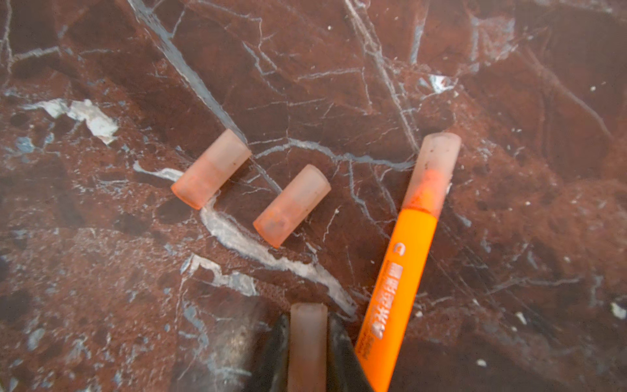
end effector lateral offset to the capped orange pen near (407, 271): 4.2 cm to the right
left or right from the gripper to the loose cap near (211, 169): left
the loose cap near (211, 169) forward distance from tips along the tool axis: 3.1 cm
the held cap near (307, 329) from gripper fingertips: 0.5 cm
